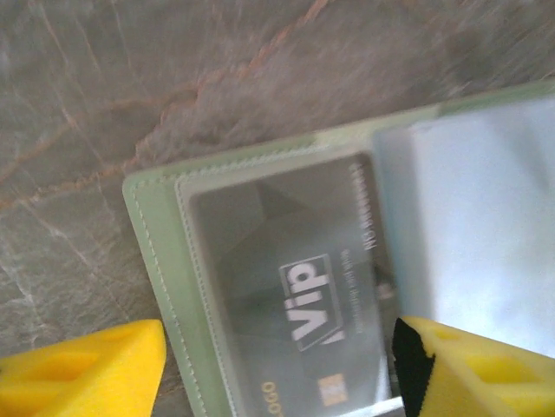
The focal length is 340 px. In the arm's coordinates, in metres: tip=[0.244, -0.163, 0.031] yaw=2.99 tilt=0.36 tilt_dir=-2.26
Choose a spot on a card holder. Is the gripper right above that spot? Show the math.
Card holder: at (160, 252)
Where the gripper would land: (266, 304)
Offset right in the picture ≈ -0.033 m
Offset up in the picture ≈ 0.020 m
Picture right, in the arm's axes = (cos(yaw), sin(yaw)) = (cos(2.99), sin(2.99)) = (-0.989, 0.151)
Picture up, in the arm's axes = (-sin(yaw), cos(yaw)) = (-0.151, -0.989)
Move = offset right * picture right + offset up * picture up = -0.033 * (-0.989, 0.151) + 0.020 * (-0.151, -0.989) = (0.030, -0.025) m
Goal = tip + move = (0.244, -0.163) + (0.030, -0.025) = (0.274, -0.188) m
Length of the move = sqrt(0.030^2 + (-0.025)^2) = 0.039 m
Lined up (within 0.02 m)? 0.039 >= 0.02, so no
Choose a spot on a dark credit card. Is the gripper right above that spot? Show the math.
Dark credit card: at (299, 300)
Where the gripper would land: (266, 304)
Offset right in the picture ≈ 0.011 m
Offset up in the picture ≈ 0.001 m
Picture right, in the arm's axes = (cos(yaw), sin(yaw)) = (cos(2.99), sin(2.99)) = (-0.989, 0.151)
Picture up, in the arm's axes = (-sin(yaw), cos(yaw)) = (-0.151, -0.989)
Move = offset right * picture right + offset up * picture up = 0.011 * (-0.989, 0.151) + 0.001 * (-0.151, -0.989) = (-0.011, 0.001) m
Goal = tip + move = (0.244, -0.163) + (-0.011, 0.001) = (0.233, -0.162) m
Length of the move = sqrt((-0.011)^2 + 0.001^2) = 0.011 m
Lined up (within 0.02 m)? 0.011 < 0.02, so yes
